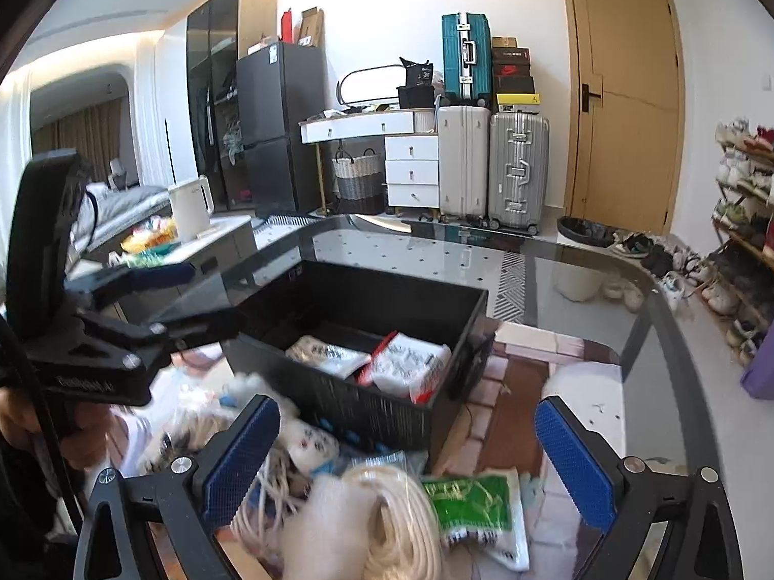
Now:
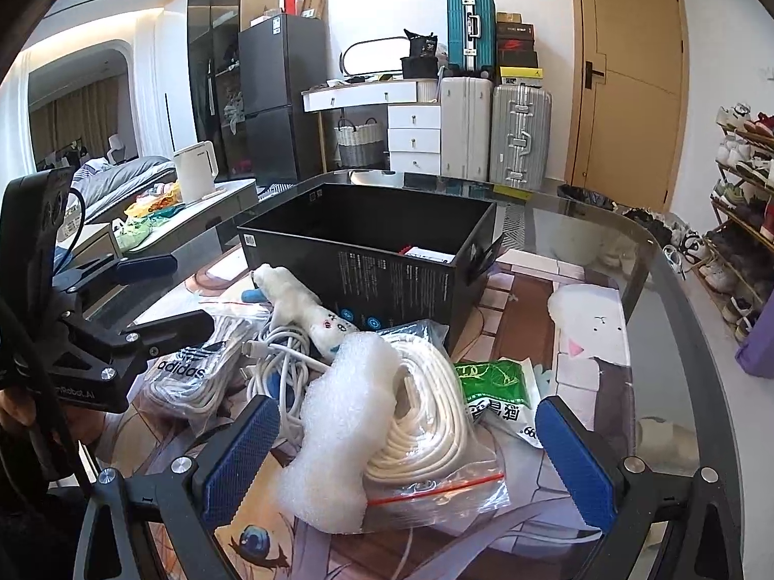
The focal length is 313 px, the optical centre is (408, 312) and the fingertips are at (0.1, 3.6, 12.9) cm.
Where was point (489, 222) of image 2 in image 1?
[481, 312]
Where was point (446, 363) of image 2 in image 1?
[423, 497]
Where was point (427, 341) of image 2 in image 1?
[404, 473]
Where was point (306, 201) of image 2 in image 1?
[285, 281]
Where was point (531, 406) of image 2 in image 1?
[512, 526]
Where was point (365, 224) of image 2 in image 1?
[349, 303]
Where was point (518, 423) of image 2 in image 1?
[496, 548]
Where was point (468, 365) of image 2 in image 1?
[450, 482]
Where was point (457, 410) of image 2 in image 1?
[430, 548]
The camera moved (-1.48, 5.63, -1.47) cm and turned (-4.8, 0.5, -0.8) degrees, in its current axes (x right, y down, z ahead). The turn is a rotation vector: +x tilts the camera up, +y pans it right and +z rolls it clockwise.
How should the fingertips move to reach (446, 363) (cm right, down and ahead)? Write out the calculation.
Match in image 1: (423, 497)
Lens distortion: too large to triangulate
Depth by eye ≈ 16.1 cm
Right of the camera = (x − centre x) × depth / focal length = (446 − 408) × 16.1 / 313 = 2.0 cm
Down from the camera = (y − centre y) × depth / focal length = (363 − 312) × 16.1 / 313 = 2.6 cm
Offset = (right, down, depth) − fingertips = (2.0, 2.6, 16.1) − (0.1, 3.6, 12.9) = (1.9, -1.0, 3.2) cm
If I closed now, would that point be between the fingertips? no
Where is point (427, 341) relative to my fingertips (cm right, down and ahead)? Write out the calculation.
Match in image 1: (404, 473)
Lens distortion: too large to triangulate
Depth by eye ≈ 16.8 cm
Right of the camera = (x − centre x) × depth / focal length = (427 − 408) × 16.8 / 313 = 1.0 cm
Down from the camera = (y − centre y) × depth / focal length = (341 − 312) × 16.8 / 313 = 1.6 cm
Offset = (right, down, depth) − fingertips = (1.0, 1.6, 16.8) − (0.1, 3.6, 12.9) = (0.9, -2.0, 3.9) cm
If I closed now, would that point be between the fingertips? no
